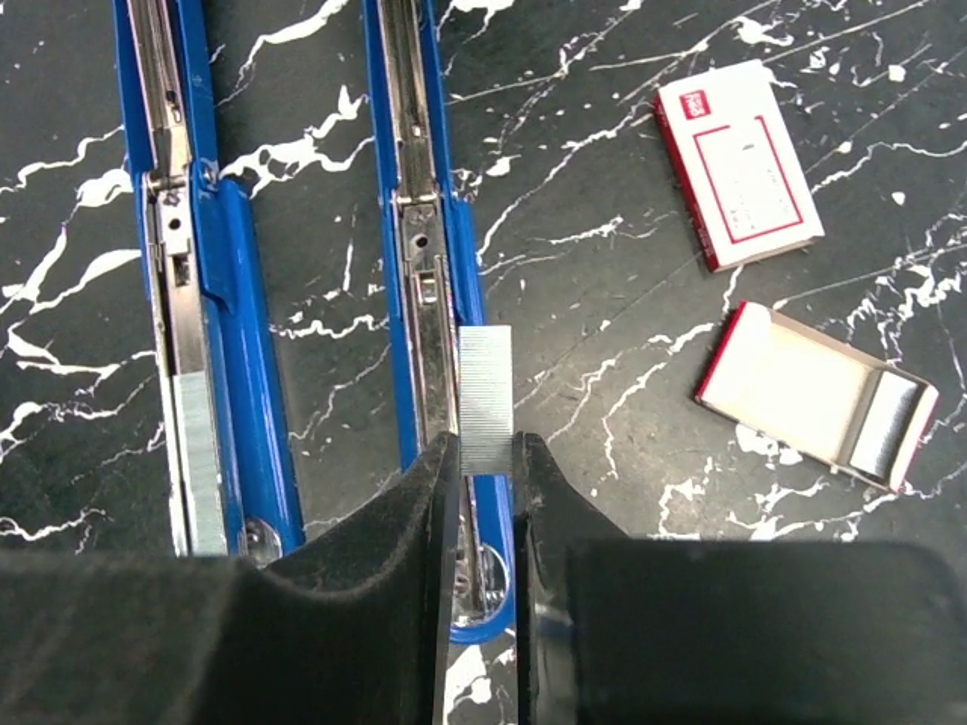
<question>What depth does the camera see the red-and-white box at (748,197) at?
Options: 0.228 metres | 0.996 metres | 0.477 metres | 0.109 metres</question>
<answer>0.228 metres</answer>
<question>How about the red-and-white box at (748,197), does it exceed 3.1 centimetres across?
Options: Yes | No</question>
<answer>Yes</answer>
